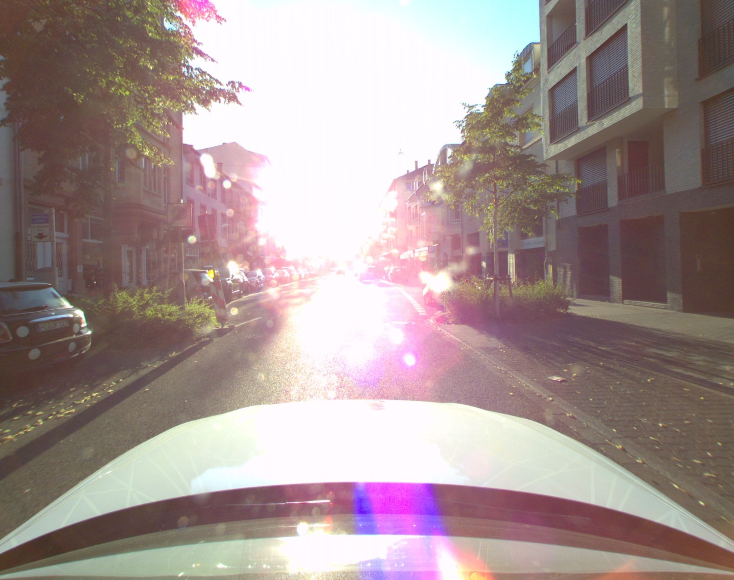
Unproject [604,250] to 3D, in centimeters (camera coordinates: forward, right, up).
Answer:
(1455, 920, 158)

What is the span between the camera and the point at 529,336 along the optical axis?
7.73 metres

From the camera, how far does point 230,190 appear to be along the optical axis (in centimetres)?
3330

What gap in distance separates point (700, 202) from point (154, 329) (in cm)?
1393

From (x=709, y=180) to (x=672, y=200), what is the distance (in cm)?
102

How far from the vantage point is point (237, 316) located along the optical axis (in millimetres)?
11744

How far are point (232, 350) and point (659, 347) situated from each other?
25.1 ft

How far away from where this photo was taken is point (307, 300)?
643 inches

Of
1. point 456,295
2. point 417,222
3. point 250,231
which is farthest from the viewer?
point 417,222

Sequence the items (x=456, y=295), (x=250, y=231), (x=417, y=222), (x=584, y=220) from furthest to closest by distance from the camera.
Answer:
(x=417, y=222) → (x=250, y=231) → (x=584, y=220) → (x=456, y=295)

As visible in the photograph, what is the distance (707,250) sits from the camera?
35.1ft

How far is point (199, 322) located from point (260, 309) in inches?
207

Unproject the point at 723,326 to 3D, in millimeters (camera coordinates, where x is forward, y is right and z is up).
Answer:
(8492, 7826, -745)

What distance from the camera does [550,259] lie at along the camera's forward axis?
17058mm

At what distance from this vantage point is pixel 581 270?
15159 mm

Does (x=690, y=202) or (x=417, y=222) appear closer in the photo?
(x=690, y=202)

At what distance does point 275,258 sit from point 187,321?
135ft

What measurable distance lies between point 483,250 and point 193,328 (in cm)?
2086

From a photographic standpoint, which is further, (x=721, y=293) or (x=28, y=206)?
(x=28, y=206)

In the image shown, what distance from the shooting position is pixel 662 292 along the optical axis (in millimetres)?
12185

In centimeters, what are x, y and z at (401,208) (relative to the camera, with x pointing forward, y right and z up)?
(6113, 560, 1376)

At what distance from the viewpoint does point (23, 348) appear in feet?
14.9

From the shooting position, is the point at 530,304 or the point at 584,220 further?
the point at 584,220
